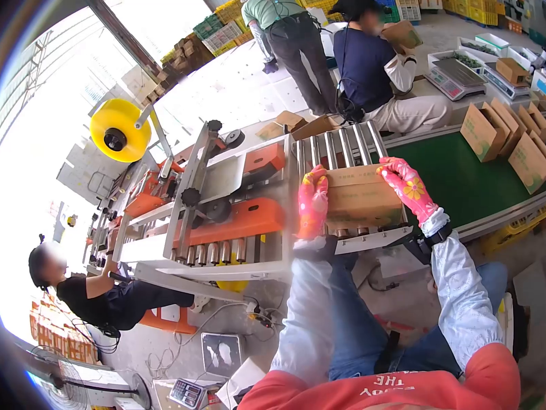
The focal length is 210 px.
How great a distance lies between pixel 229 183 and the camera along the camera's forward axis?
59.4 cm

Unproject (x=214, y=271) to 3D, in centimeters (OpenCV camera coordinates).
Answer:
(-19.9, 21.7, 65.5)

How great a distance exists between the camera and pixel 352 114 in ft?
3.264

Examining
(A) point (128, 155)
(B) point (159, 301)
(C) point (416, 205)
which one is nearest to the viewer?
(C) point (416, 205)

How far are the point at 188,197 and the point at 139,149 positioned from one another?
0.648 feet

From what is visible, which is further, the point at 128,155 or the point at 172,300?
the point at 172,300

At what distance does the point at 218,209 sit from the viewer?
598 millimetres

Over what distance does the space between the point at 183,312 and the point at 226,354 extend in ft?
1.349

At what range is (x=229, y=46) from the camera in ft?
7.657

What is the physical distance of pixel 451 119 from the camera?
2.129 ft

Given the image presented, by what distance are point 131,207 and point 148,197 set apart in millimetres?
142

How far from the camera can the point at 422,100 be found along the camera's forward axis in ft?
2.368

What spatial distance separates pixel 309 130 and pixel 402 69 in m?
0.623

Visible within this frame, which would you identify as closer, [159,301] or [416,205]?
[416,205]

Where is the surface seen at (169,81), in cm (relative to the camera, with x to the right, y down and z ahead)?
(-163.4, -183.4, 247.7)

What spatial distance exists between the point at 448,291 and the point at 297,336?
30.3 centimetres

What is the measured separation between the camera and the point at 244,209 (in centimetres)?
60.8

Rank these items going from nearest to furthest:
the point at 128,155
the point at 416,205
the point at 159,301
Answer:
the point at 416,205 → the point at 128,155 → the point at 159,301

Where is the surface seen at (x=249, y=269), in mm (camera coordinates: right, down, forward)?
(-73, 189, 598)

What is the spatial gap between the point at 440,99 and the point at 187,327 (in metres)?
1.995

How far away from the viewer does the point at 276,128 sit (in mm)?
1268

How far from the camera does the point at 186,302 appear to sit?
113.6 centimetres
